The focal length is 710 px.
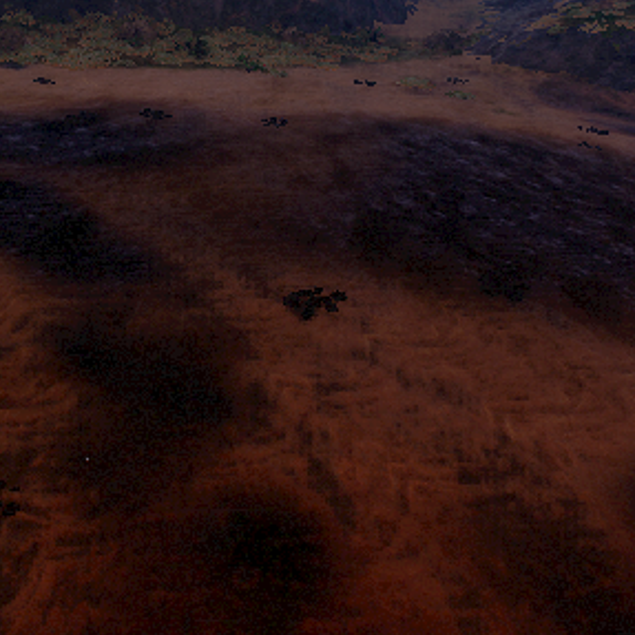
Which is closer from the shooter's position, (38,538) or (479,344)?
(38,538)

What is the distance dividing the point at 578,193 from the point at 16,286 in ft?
32.6

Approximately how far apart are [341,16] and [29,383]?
2355cm

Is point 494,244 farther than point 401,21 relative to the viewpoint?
No

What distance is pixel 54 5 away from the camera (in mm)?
20993

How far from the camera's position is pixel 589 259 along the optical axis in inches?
430

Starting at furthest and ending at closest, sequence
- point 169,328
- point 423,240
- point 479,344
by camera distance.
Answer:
point 423,240
point 479,344
point 169,328

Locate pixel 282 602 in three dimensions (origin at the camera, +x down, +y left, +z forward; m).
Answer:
(1.83, 0.29, 5.03)

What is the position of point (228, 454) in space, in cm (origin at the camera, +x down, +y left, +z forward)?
(110, 78, 606)

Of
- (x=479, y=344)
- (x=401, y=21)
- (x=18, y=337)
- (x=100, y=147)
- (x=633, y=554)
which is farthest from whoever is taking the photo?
(x=401, y=21)

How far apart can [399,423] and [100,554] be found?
9.80ft

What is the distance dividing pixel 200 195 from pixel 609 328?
5682 millimetres

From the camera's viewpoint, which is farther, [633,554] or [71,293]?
[71,293]

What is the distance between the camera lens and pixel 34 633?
4.38 m

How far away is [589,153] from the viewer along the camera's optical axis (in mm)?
15859

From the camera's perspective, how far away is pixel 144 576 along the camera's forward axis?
492 cm

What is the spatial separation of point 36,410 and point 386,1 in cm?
2618

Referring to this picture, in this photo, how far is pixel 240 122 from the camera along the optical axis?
1467 centimetres

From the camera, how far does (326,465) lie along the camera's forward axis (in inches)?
244

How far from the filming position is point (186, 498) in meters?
5.59

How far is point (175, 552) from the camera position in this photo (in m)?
5.15

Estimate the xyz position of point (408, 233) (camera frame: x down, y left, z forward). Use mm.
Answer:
(-1280, -1227, 10781)

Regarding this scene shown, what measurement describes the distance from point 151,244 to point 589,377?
5152 millimetres
